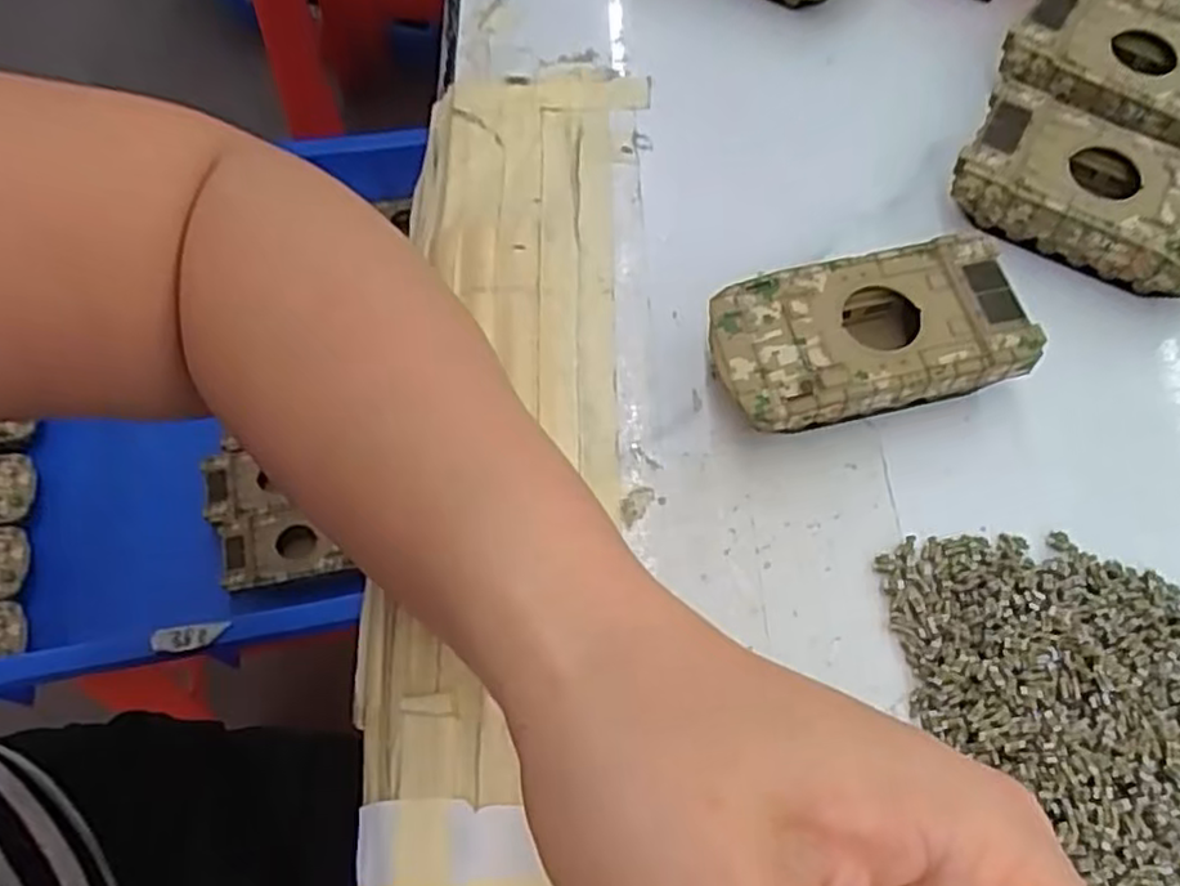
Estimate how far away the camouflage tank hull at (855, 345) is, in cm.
27.1
